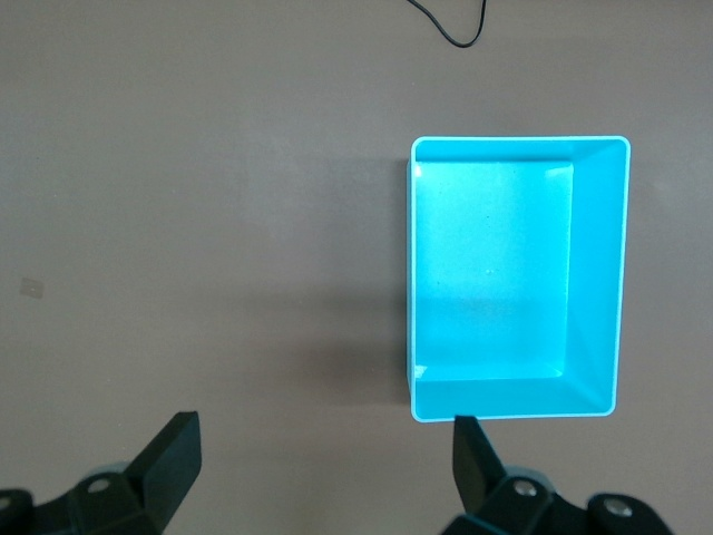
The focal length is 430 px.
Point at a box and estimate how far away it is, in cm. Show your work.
Position in the image: (596, 279)
Edges: (518, 137), (518, 418)
Size in the image = 418 - 137 = 281 px
Real size ≈ 32.1 cm
Distance from the camera = focal length * real size / size in the image = 430 * 32.1 / 281 = 49.1 cm
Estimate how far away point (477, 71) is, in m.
0.55
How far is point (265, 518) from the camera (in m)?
0.61
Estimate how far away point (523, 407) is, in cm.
51.6
